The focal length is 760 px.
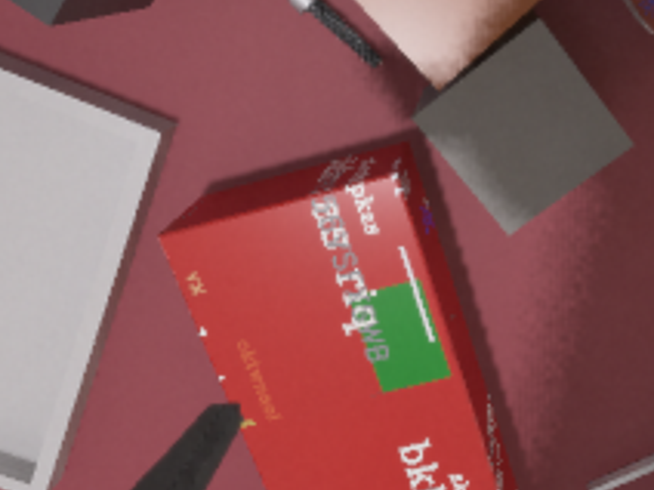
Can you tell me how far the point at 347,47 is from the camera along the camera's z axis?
23.6 cm

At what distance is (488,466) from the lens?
24.0 centimetres

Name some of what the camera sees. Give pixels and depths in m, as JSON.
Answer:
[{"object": "bolt", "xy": [313, 4], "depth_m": 0.226}, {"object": "cube", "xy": [519, 124], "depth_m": 0.192}, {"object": "box", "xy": [365, 408], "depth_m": 0.240}]

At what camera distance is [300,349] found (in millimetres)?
236

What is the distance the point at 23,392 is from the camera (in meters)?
0.30

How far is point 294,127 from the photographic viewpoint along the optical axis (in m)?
0.25
